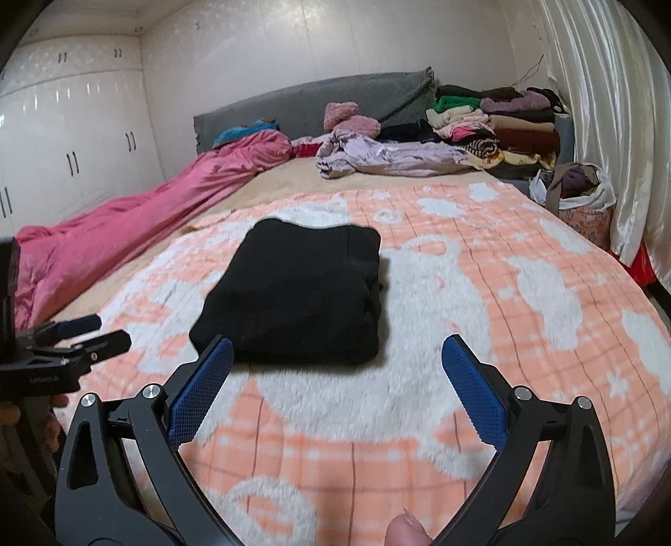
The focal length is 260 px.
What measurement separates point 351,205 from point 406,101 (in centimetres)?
164.7

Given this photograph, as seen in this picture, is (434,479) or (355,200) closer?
(434,479)

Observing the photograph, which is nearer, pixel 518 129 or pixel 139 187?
pixel 518 129

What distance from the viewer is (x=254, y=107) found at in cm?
186.2

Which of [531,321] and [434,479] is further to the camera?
[531,321]

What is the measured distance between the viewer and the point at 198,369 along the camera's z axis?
0.263ft

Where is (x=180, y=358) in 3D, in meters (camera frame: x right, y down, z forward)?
(-0.183, 0.108, 0.253)

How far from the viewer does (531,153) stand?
1.20 metres

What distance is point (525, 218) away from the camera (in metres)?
0.42

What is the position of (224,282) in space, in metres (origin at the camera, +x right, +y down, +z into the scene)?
(-0.123, 0.016, 0.269)

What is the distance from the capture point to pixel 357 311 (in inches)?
8.31

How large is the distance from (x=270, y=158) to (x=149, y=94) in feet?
7.30

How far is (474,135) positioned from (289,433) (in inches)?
67.61

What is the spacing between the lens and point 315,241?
1.134 feet

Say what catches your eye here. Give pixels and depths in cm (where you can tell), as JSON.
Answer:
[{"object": "crumpled pink duvet", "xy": [138, 210], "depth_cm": 71.3}, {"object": "grey upholstered headboard", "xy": [310, 101], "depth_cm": 179.2}, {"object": "orange-and-white fleece blanket", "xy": [482, 303], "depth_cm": 25.1}, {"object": "stuffed bag", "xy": [583, 189]}]

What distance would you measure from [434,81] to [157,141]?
293.4cm

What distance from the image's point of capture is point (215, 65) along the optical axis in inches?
69.89

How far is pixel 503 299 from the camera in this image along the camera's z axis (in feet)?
0.81
